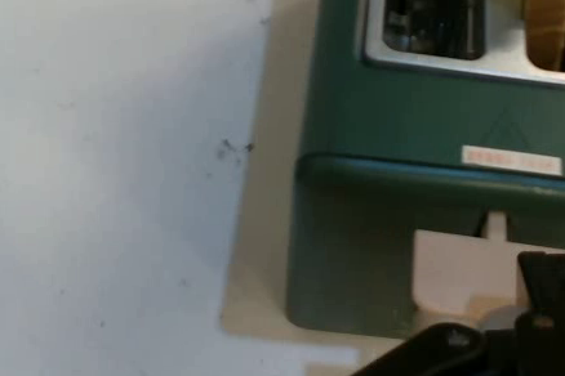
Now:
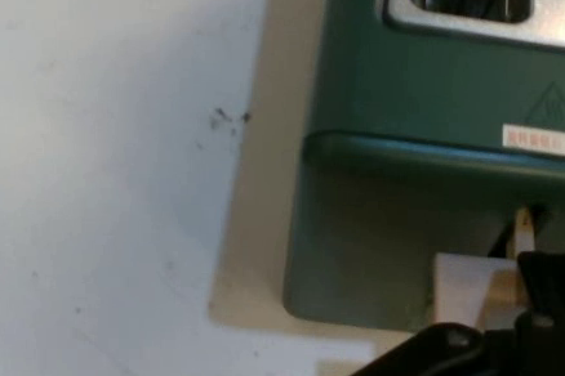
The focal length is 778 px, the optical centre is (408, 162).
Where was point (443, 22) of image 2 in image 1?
[410, 60]
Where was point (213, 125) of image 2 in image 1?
[220, 155]
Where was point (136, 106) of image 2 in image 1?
[149, 140]
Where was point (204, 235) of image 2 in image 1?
[212, 254]
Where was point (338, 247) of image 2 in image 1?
[330, 257]
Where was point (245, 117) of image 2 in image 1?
[249, 147]
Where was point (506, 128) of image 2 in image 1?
[465, 148]
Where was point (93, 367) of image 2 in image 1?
[115, 374]
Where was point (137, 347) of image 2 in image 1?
[154, 355]
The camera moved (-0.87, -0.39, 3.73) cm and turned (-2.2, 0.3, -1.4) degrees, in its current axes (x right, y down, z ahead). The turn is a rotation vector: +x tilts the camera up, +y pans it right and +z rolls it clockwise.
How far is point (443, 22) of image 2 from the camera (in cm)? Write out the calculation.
Match in image 1: (410, 60)
Lens distortion: small
With the camera's turn undone = (410, 60) rotated by (2.2, -0.3, 1.4) degrees = (409, 29)
Shift in x = 409 − 443 = -34 px
Pixels from centre = 409 − 408 = 1 px
Depth = (focal length × move right − pixels from centre × move ahead) / shift = (778 × (-0.87) − 1 × 3.73) / (-34) = (-676.86 − 3.73) / (-34) = -680.59 / (-34) = 20.0 cm
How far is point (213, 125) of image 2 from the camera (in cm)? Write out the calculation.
Match in image 1: (220, 155)
Lens distortion: small
With the camera's turn undone = (220, 155) rotated by (2.2, -0.3, 1.4) degrees = (216, 120)
Shift in y = 120 − 125 = -5 px, too small to triangulate
Depth ≈ 36.2 cm
